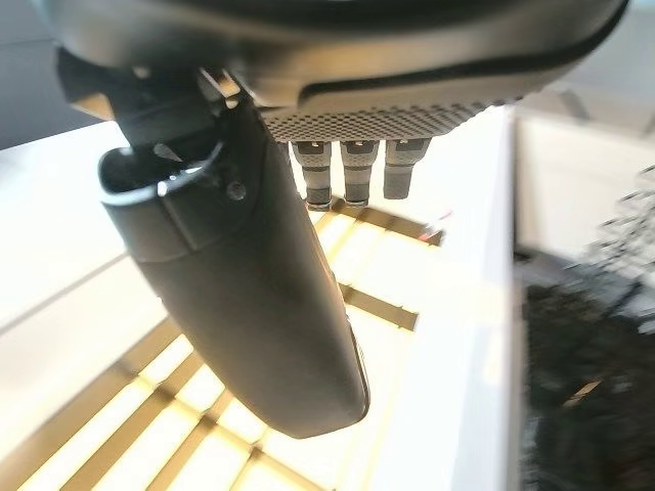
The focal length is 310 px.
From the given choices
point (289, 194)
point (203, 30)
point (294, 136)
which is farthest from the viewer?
point (294, 136)

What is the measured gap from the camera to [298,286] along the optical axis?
71 mm

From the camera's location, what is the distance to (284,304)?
2.77 inches

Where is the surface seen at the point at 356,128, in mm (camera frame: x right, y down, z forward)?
(8, -36, 85)

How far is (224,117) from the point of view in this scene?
0.175 ft

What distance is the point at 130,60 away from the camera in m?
0.05

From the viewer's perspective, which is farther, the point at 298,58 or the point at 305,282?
the point at 305,282

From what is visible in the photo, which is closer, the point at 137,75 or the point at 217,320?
the point at 137,75

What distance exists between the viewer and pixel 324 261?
3.19 inches

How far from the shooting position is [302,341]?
3.05 inches

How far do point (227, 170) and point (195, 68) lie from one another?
0.02m

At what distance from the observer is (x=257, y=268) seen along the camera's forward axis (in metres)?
0.06

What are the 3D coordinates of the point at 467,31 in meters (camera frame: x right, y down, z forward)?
(0.021, -0.034, 0.046)

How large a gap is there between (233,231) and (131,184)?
0.02 meters

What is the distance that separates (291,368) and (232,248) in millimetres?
39

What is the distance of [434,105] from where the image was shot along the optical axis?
67 mm

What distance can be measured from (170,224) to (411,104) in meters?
0.06

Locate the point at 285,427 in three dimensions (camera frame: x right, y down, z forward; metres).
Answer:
(-0.013, 0.054, 0.099)

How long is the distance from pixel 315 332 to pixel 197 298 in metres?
0.03

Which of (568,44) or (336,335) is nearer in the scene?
(568,44)

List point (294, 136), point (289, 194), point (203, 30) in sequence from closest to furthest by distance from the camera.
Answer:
point (203, 30) < point (289, 194) < point (294, 136)

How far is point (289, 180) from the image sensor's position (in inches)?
2.66
